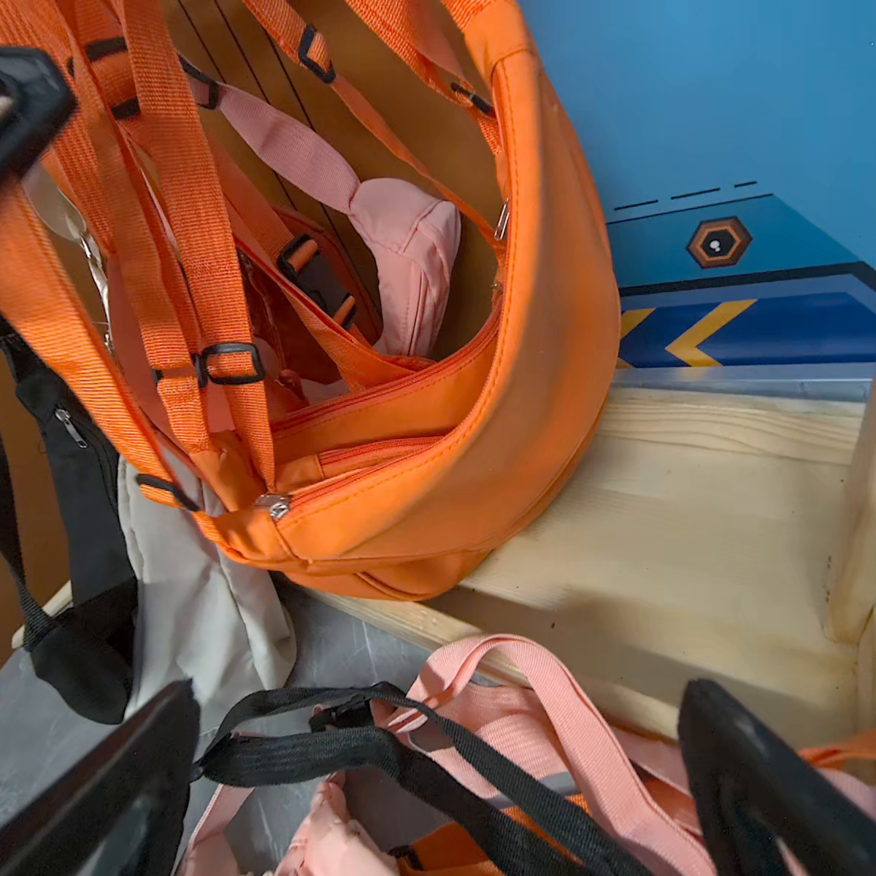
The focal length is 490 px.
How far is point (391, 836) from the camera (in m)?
0.319
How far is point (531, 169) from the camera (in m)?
0.224
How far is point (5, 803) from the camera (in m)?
0.461
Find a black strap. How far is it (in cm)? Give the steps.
Position in the image: (247, 761)
Edge pixels: (230, 710), (602, 830)
Apparent span = √((602 − 230)² + (830 − 710)²) = 391 px
Physical span ≈ 22.1 cm
Depth = focal length × physical span ÷ apparent span = 490 × 22.1 ÷ 391 = 27.7 cm
